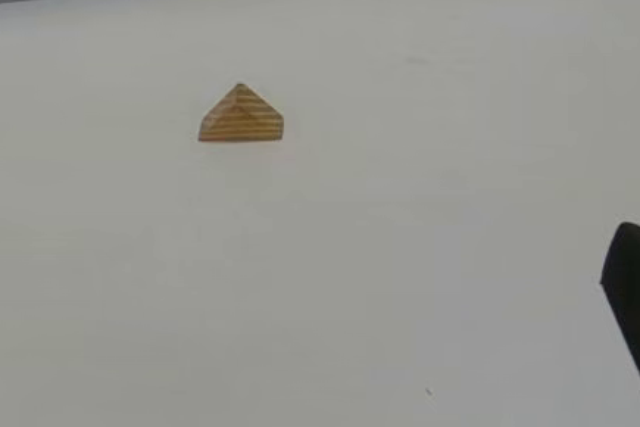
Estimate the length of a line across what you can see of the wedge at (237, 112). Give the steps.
Real size ~ 4.1 cm
Edges: (208, 112), (280, 112)
Apparent size = 280 - 208 = 72 px
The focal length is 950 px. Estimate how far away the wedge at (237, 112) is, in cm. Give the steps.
Distance from the camera = focal length * real size / apparent size = 950 * 4.1 / 72 = 54.1 cm
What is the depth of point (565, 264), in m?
0.438
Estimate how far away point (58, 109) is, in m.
0.587
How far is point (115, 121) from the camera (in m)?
0.569
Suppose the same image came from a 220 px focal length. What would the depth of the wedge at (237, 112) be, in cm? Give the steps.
Distance from the camera = focal length * real size / apparent size = 220 * 4.1 / 72 = 12.5 cm
